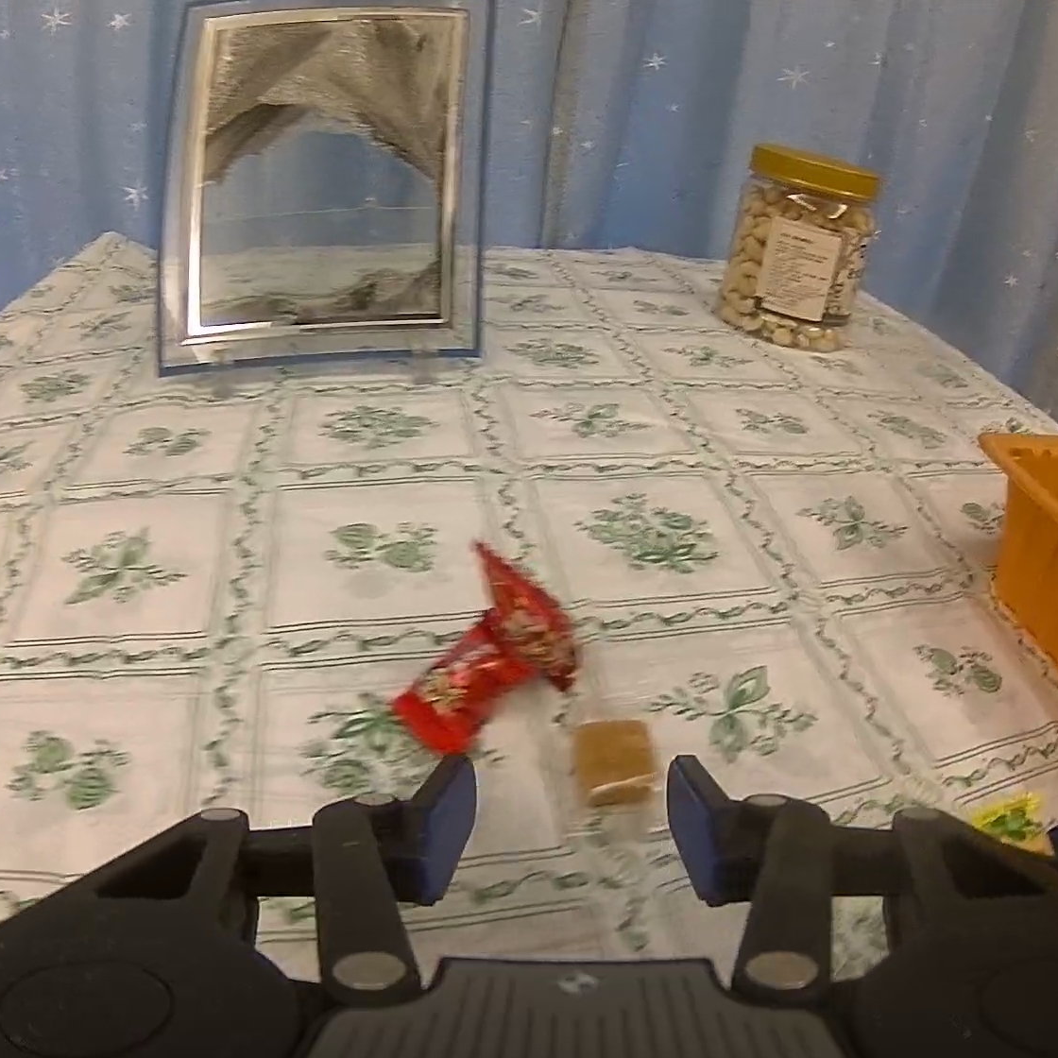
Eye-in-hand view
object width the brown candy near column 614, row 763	0.02 metres.
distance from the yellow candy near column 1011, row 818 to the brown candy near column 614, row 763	0.12 metres.
